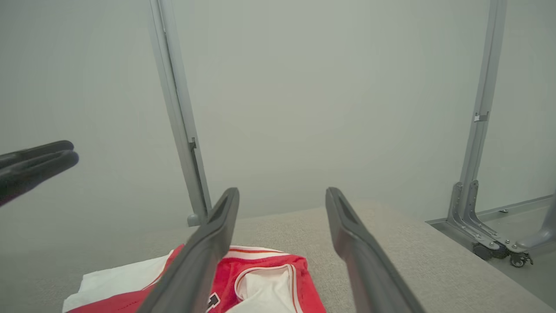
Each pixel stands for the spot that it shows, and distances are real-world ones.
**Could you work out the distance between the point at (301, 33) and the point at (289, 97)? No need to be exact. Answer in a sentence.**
The point at (301, 33) and the point at (289, 97) sit about 7 inches from each other.

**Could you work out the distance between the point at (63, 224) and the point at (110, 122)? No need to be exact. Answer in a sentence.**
The point at (63, 224) and the point at (110, 122) sit about 15 inches from each other.

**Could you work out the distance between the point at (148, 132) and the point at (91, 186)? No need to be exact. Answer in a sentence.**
The point at (148, 132) and the point at (91, 186) sit about 10 inches from each other.

